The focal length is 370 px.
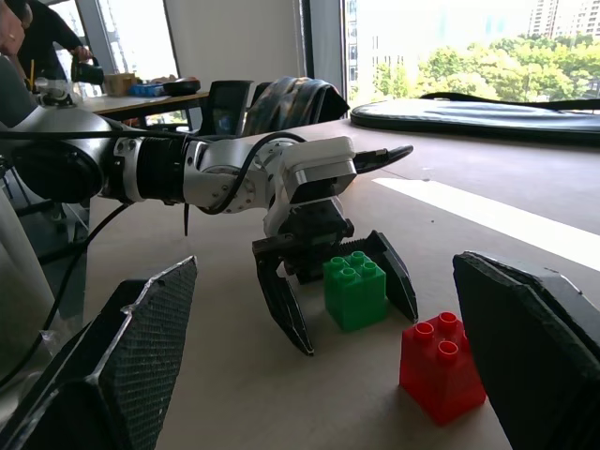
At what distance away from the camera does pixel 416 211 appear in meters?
0.41

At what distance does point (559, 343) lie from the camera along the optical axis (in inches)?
2.44

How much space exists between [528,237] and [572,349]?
1.054ft

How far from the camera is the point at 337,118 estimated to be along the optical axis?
3.050ft

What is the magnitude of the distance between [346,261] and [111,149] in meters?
0.22

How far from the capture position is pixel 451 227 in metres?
0.37

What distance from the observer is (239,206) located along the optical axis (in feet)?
1.10

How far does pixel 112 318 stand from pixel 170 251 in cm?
31.0

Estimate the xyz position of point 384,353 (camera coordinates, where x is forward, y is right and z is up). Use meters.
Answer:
(0.231, 0.056, -0.080)

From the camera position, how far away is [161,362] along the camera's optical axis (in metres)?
0.08

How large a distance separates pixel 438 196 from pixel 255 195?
0.768 feet

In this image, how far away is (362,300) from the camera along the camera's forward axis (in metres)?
0.24

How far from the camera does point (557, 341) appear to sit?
6.2 cm

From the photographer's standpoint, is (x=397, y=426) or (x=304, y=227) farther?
(x=304, y=227)

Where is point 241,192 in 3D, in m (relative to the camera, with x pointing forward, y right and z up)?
(0.324, -0.047, 0.029)

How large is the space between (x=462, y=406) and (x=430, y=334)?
0.138ft

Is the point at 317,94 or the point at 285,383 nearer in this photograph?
the point at 285,383

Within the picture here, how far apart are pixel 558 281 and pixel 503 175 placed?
1.519 ft

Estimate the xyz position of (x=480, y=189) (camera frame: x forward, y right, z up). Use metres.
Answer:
(0.444, 0.224, 0.043)

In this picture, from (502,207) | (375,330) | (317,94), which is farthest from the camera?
(317,94)

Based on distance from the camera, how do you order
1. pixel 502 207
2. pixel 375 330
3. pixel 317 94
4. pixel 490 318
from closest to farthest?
pixel 490 318, pixel 375 330, pixel 502 207, pixel 317 94

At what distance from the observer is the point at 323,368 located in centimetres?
22.5

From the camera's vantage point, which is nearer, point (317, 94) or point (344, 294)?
point (344, 294)
